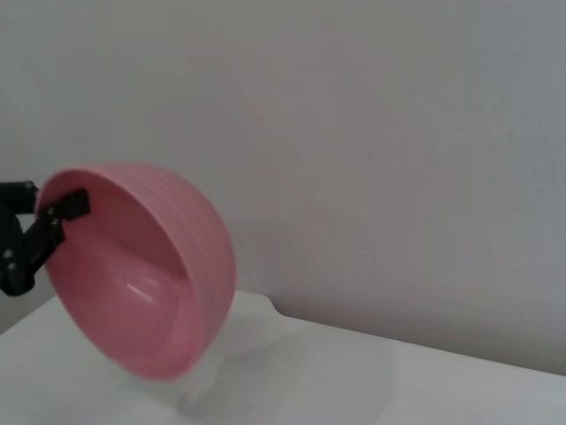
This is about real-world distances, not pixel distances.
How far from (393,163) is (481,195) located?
6.5 cm

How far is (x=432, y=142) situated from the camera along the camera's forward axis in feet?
1.196

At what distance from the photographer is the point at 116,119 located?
0.565 meters

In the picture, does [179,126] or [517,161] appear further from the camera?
[179,126]

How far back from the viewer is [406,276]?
18.05 inches

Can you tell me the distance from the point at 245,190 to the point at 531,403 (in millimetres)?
292

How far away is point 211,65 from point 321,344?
0.269m

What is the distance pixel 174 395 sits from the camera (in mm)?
507

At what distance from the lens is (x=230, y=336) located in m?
0.560

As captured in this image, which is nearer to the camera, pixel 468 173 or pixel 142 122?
pixel 468 173

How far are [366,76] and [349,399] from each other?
0.834ft

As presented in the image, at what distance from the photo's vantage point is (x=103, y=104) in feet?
1.838

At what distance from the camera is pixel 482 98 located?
328 mm

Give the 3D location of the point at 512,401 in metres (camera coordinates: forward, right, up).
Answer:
(0.390, 0.161, -0.135)

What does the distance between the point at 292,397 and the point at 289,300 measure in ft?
0.440

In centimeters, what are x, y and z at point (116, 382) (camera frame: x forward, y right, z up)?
(55.6, -17.8, -17.4)

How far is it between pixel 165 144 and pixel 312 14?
0.237m

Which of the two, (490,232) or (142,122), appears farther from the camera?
(142,122)

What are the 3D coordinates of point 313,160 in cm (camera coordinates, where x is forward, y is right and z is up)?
(43.4, 2.0, 4.3)

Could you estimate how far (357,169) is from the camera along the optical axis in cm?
41.5

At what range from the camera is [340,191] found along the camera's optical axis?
43.9 cm
